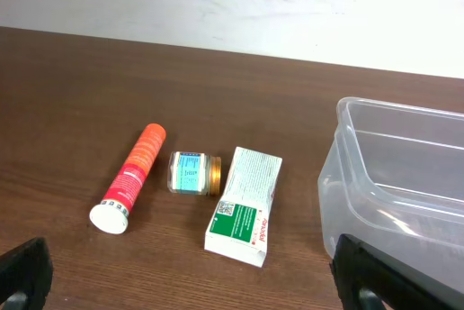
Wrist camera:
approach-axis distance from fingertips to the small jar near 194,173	173 mm
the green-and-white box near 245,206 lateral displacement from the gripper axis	45 mm to the right
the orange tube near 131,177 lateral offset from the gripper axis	61 mm to the left
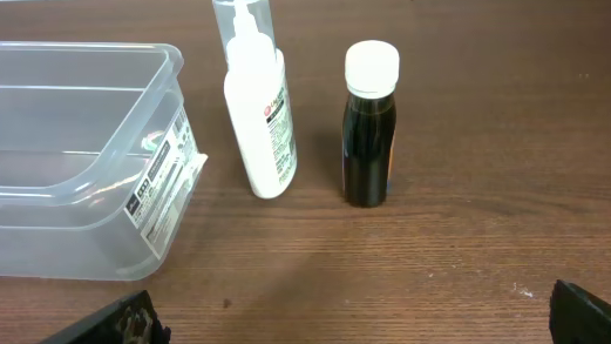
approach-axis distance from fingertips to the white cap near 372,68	142 mm
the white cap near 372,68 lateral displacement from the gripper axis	19 mm to the right
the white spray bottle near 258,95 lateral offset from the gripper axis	46 mm to the left
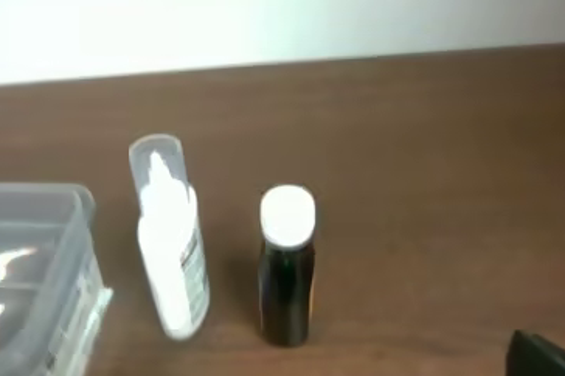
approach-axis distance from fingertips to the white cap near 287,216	172 mm
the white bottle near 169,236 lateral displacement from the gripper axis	32 mm to the left
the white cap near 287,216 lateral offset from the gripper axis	34 mm to the right
